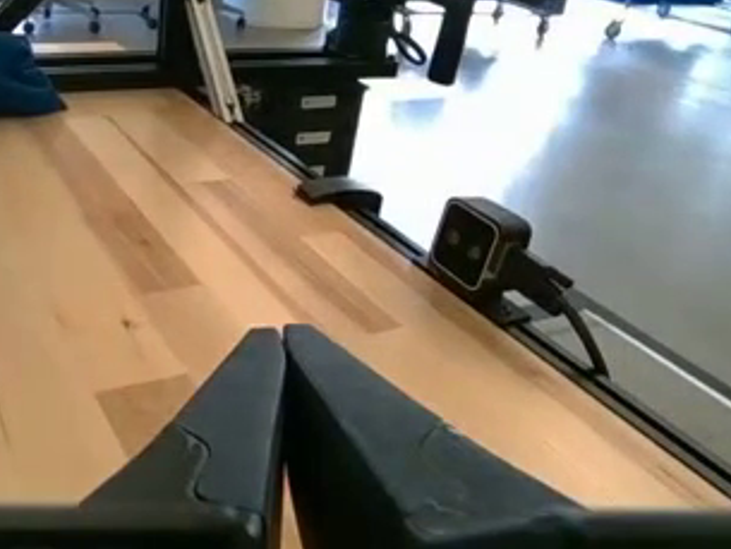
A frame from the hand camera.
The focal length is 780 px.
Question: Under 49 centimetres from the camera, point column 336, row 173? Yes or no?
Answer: No

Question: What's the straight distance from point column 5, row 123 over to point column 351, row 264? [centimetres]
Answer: Around 34.0 centimetres, point to point.

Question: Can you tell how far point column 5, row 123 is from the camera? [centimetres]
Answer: Maybe 62.0 centimetres.

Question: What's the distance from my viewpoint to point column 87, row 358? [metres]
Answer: The depth is 0.369 metres.

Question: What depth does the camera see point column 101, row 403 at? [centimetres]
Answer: Roughly 34.2 centimetres.

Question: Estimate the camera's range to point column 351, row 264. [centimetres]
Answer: Roughly 51.0 centimetres from the viewpoint.

